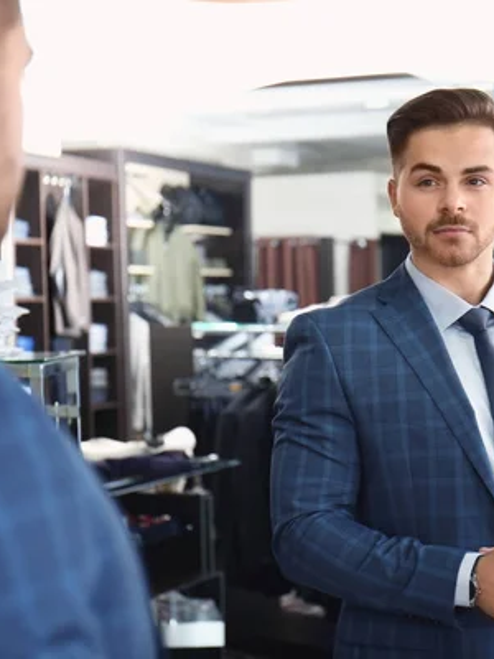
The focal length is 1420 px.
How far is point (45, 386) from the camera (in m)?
3.365
